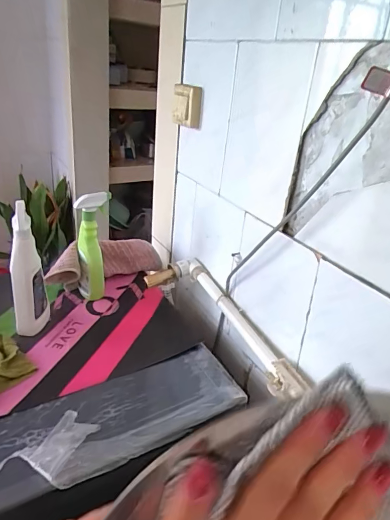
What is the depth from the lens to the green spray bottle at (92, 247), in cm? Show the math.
Opposite edges: (92, 193), (86, 299)
Real size across the line of sight: about 23.8 cm
Apparent size = sqrt((92 - 86)^2 + (299 - 193)^2) = 106 px
Focal length: about 380 px
Distance from the camera = focal length * real size / apparent size = 380 * 23.8 / 106 = 85.3 cm
